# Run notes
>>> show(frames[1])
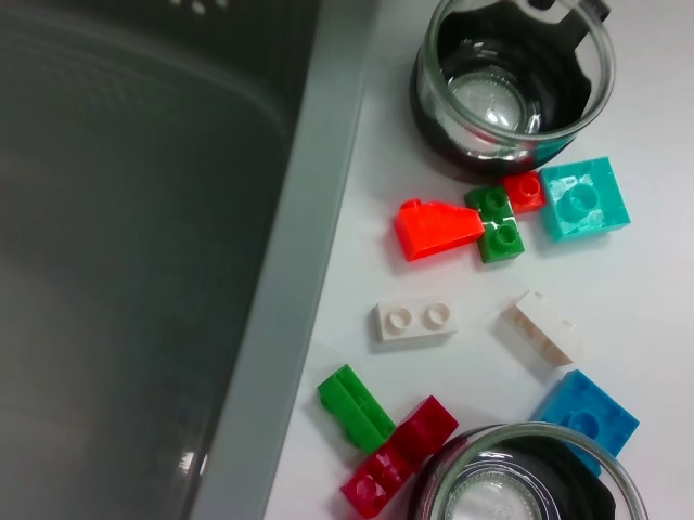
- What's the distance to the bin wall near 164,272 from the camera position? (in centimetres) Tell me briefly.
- The camera is 26.4cm from the bin wall near 164,272.
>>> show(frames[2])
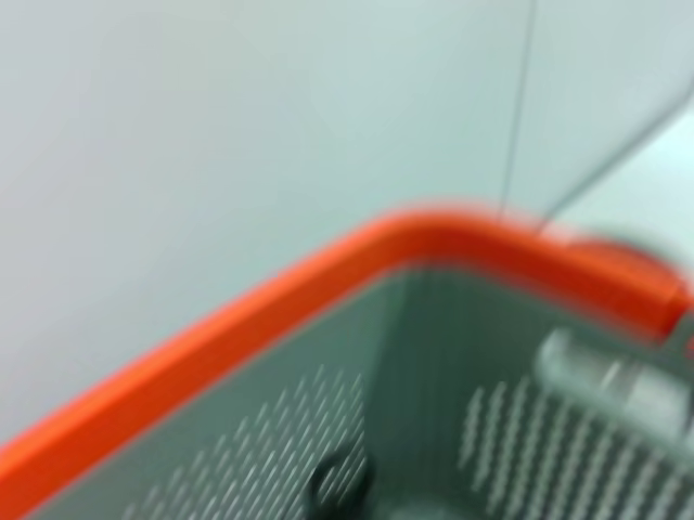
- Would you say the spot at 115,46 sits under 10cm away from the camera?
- no
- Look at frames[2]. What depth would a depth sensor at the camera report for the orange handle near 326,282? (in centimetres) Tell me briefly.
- Approximately 26.7cm.
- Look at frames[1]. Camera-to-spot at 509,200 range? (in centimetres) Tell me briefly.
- The depth is 28.5cm.
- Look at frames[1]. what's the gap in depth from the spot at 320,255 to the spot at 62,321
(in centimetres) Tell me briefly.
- Close to 14.2cm.
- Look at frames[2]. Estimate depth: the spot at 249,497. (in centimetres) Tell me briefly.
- That's 29.5cm.
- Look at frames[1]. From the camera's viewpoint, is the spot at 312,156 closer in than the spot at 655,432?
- yes
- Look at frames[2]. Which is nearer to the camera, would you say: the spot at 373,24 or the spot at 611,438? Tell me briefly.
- Pretty sure it's the spot at 611,438.
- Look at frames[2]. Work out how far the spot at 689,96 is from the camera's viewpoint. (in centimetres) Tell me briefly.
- Somewhere near 75.0cm.
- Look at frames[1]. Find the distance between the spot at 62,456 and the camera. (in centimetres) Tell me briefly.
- Roughly 24.3cm.
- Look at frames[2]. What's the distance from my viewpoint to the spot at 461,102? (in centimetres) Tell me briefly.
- I'd say 42.9cm.
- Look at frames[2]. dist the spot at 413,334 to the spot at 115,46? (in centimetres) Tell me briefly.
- That's roughly 17.8cm.
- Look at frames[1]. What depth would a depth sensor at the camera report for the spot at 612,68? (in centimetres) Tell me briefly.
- 26.1cm.
